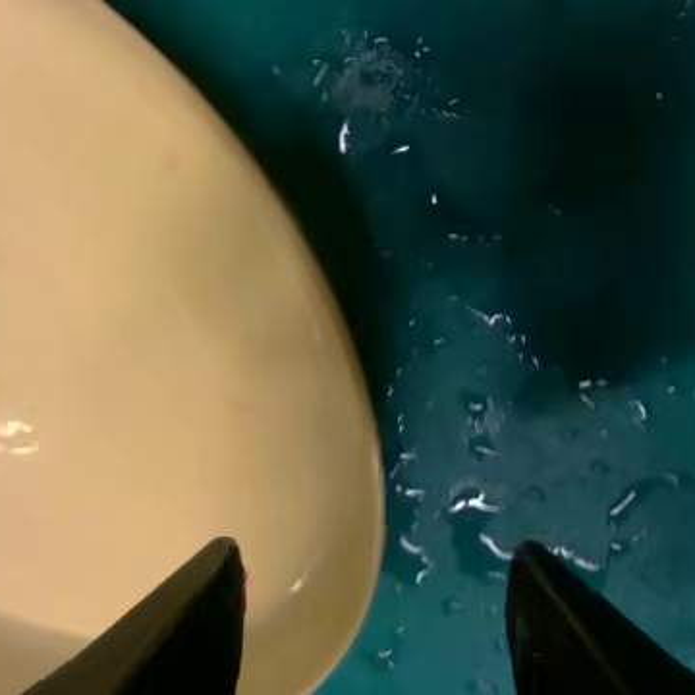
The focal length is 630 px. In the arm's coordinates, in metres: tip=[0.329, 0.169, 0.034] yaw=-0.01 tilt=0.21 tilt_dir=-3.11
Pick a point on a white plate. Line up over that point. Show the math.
White plate: pixel (62, 402)
Where the gripper would land: (407, 454)
Offset right in the picture: about -0.072 m
Offset up in the picture: about 0.004 m
Picture right, in the arm's axes = (cos(yaw), sin(yaw)) = (cos(-0.01), sin(-0.01)) = (1.000, -0.010)
Picture up, in the arm's axes = (-sin(yaw), cos(yaw)) = (0.010, 1.000)
Move = offset right * picture right + offset up * picture up = -0.072 * (1.000, -0.010) + 0.004 * (0.010, 1.000) = (-0.072, 0.005) m
Goal = tip + move = (0.329, 0.169) + (-0.072, 0.005) = (0.257, 0.174) m
Distance to move = sqrt((-0.072)^2 + 0.005^2) = 0.072 m
Lined up already (within 0.02 m)? 0.072 >= 0.02, so no
